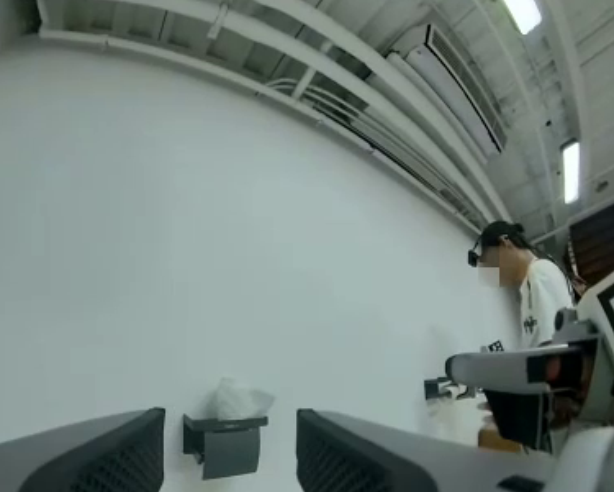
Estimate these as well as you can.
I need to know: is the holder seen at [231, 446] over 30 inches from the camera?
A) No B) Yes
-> A
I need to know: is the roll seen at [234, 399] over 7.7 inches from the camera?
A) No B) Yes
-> B
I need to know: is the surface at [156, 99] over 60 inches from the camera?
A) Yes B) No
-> B
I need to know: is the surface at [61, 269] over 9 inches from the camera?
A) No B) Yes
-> B
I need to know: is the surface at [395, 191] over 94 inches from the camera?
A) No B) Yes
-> A
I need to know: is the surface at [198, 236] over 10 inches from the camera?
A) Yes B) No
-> A
